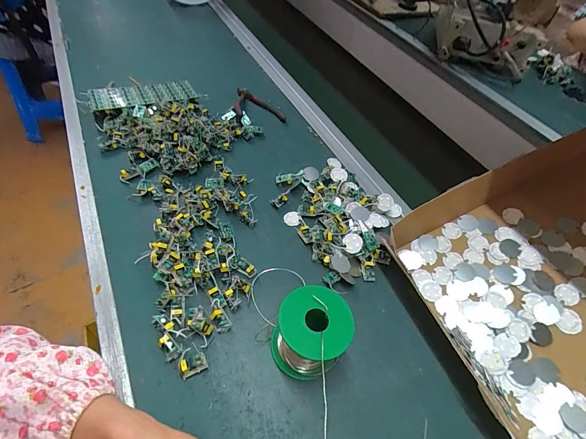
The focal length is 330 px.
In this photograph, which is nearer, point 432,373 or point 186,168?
point 432,373

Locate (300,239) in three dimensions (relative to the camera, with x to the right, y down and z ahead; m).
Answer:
(0.010, 0.027, 0.437)

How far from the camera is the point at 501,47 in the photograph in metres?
0.79

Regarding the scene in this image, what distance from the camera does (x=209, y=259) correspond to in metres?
0.38

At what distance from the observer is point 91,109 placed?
0.52 meters

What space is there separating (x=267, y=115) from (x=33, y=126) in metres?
1.36

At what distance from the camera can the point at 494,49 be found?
79.3 centimetres

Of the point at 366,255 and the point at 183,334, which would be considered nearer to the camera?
the point at 183,334

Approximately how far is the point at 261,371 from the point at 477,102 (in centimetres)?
93.9

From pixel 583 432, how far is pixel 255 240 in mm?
389

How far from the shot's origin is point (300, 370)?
0.33 meters

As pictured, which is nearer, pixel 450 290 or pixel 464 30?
pixel 450 290

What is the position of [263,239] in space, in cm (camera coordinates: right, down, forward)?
(-3.9, 2.7, 43.5)

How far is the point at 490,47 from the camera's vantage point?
0.78m

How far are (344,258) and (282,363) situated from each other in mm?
147

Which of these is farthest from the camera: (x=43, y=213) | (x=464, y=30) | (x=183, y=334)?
(x=43, y=213)

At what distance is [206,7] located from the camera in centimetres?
89.3

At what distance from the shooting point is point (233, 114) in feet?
1.91

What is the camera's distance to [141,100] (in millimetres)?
560

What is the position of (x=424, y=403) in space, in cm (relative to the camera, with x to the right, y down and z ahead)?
(13.2, 18.5, 32.8)

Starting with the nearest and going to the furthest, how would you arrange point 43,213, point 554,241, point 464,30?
point 554,241 → point 464,30 → point 43,213

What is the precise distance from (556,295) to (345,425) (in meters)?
0.29

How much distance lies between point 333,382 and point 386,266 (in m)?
0.17
